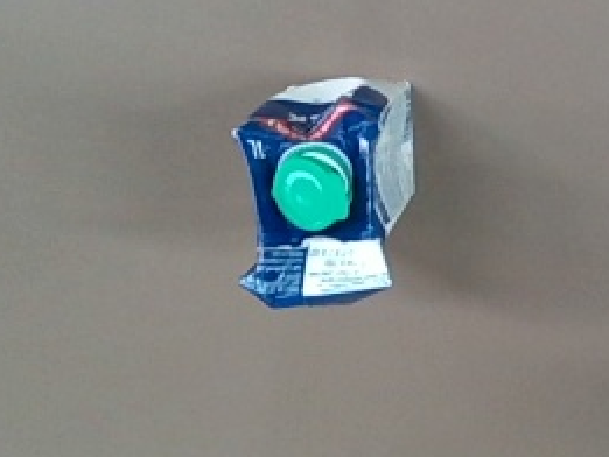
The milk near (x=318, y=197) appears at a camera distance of 0.36 m.
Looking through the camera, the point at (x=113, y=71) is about 0.57 m away.
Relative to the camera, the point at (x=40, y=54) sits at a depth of 0.57 m.
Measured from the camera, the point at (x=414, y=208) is 0.55 m away.
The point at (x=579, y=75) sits 0.52 m from the camera.
